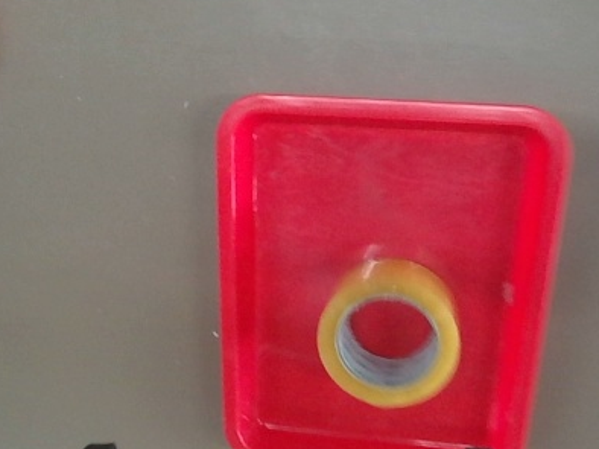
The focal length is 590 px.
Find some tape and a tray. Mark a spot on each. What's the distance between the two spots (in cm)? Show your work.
Tape: pixel (391, 332), depth ≈ 51.7 cm
Tray: pixel (242, 261), depth ≈ 49.5 cm
Gap in the image plane ≈ 14.2 cm
Depth gap = 51.7 - 49.5 = 2.2 cm
Straight-line distance = sqrt(gap in the image plane^2 + depth gap^2) = sqrt(14.2^2 + 2.2^2) = 14.4 cm
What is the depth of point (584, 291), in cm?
48.2
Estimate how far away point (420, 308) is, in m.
0.459
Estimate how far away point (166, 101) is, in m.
0.482
